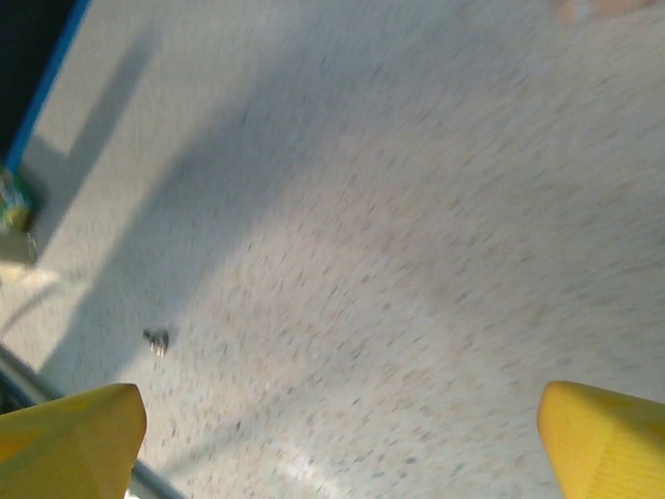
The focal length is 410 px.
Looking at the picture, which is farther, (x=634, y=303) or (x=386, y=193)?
(x=386, y=193)

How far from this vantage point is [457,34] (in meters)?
0.286

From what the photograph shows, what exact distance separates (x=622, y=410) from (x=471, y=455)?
16.1cm

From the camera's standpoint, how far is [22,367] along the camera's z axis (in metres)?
0.424

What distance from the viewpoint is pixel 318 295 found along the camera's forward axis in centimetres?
28.2

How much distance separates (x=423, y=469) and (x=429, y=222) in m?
0.144

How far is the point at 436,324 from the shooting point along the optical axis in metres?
0.240

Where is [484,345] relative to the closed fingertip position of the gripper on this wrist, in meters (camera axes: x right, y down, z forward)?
(0.082, 0.016, 0.132)

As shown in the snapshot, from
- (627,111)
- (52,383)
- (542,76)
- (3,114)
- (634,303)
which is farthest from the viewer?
(3,114)

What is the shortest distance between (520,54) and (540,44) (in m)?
0.013

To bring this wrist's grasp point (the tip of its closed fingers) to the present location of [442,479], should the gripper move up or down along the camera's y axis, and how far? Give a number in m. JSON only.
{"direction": "down", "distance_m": 0.087}

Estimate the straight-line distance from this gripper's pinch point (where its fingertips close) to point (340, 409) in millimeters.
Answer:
173

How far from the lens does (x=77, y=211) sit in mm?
453

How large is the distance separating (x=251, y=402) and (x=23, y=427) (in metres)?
0.224

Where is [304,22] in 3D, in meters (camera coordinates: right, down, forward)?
(-0.026, -0.208, 0.362)

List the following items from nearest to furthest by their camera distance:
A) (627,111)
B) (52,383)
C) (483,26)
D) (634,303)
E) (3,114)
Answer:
(634,303) < (627,111) < (483,26) < (52,383) < (3,114)

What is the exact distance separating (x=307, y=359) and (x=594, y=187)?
0.200 meters

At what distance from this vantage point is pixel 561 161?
0.232 m

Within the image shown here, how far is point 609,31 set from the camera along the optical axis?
9.39 inches

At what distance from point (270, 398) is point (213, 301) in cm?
9.3

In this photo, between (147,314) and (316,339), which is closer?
(316,339)

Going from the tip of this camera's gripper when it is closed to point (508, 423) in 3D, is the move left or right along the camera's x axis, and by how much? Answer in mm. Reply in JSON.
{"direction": "right", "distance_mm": 89}

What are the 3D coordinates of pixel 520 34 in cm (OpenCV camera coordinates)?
(12.2, -14.3, 26.4)

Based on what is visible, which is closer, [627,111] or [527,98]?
[627,111]

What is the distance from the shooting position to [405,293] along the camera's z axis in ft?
0.833

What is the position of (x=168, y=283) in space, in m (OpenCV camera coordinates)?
(-0.144, 0.026, 0.355)

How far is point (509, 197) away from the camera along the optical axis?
0.788ft
